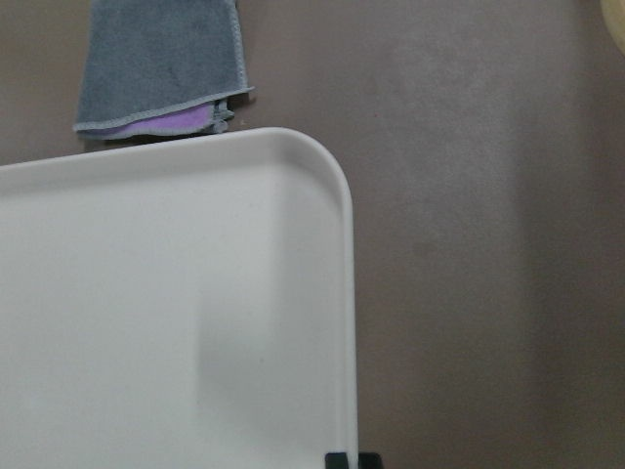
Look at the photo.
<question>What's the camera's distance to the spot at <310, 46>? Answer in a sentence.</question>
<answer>The spot at <310, 46> has a depth from the camera of 0.315 meters.</answer>
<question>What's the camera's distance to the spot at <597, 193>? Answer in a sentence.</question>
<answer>The spot at <597, 193> has a depth from the camera of 0.247 meters.</answer>
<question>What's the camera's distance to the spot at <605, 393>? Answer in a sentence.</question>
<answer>The spot at <605, 393> has a depth from the camera of 0.223 meters.</answer>
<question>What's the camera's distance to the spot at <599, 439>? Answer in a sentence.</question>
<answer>The spot at <599, 439> has a depth from the camera of 0.219 meters.</answer>
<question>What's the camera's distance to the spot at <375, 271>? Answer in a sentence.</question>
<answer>The spot at <375, 271> has a depth from the camera of 0.265 meters.</answer>
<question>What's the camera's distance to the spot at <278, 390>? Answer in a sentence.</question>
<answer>The spot at <278, 390> has a depth from the camera of 0.191 meters.</answer>
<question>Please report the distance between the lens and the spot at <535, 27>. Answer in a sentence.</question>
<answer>Seen from the camera, the spot at <535, 27> lies at a depth of 0.280 meters.</answer>
